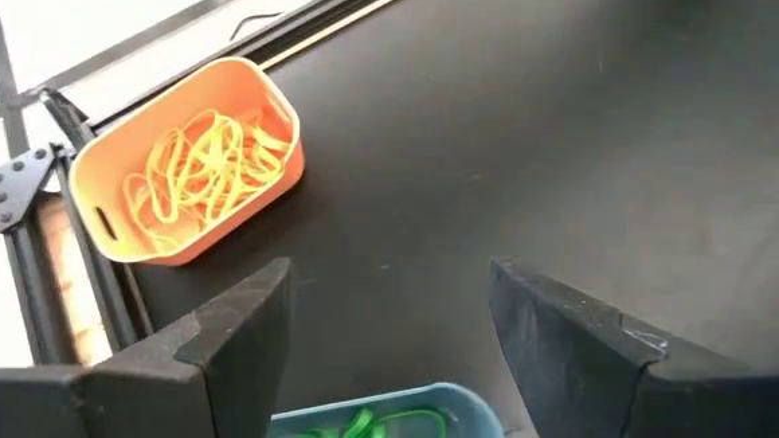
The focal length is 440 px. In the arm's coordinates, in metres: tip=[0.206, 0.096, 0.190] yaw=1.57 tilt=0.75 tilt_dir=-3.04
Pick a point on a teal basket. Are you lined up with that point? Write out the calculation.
Teal basket: pixel (464, 418)
Where the gripper would land if lowered straight down: (397, 342)
Error right in the image ~ 0.037 m
Error up in the image ~ -0.045 m
Image right, in the arm's axes = (cos(yaw), sin(yaw)) = (cos(1.57), sin(1.57)) = (0.001, 1.000)
Image up, in the arm's axes = (-sin(yaw), cos(yaw)) = (-1.000, 0.001)
Move = error right * image right + error up * image up = 0.037 * (0.001, 1.000) + (-0.045) * (-1.000, 0.001) = (0.045, 0.037) m
New position = tip + move = (0.206, 0.096) + (0.045, 0.037) = (0.251, 0.133) m
Length of the move = sqrt(0.045**2 + 0.037**2) = 0.058 m
Lined up (within 0.02 m)? 0.058 >= 0.02, so no
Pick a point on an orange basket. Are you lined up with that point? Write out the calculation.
Orange basket: pixel (231, 88)
Where the gripper would land if lowered straight down: (397, 342)
Error right in the image ~ -0.119 m
Error up in the image ~ 0.184 m
Image right, in the arm's axes = (cos(yaw), sin(yaw)) = (cos(1.57), sin(1.57)) = (0.001, 1.000)
Image up, in the arm's axes = (-sin(yaw), cos(yaw)) = (-1.000, 0.001)
Move = error right * image right + error up * image up = -0.119 * (0.001, 1.000) + 0.184 * (-1.000, 0.001) = (-0.184, -0.119) m
New position = tip + move = (0.206, 0.096) + (-0.184, -0.119) = (0.022, -0.023) m
Length of the move = sqrt((-0.184)**2 + (-0.119)**2) = 0.219 m
Lined up (within 0.02 m)? 0.219 >= 0.02, so no
